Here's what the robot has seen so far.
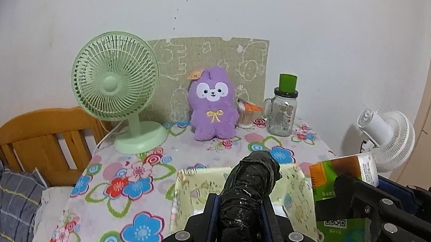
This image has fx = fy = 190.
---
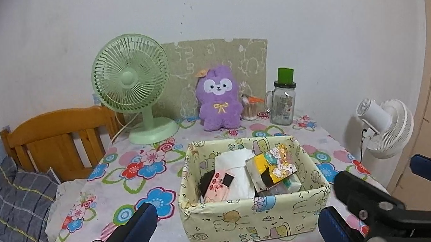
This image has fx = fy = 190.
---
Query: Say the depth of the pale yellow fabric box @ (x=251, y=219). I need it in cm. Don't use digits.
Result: twenty-three centimetres
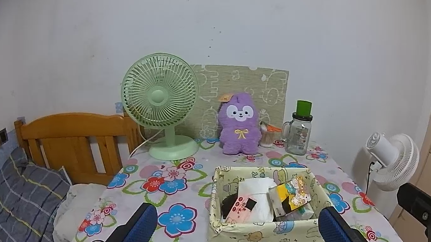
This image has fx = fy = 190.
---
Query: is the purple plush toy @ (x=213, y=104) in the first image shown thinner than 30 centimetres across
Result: yes
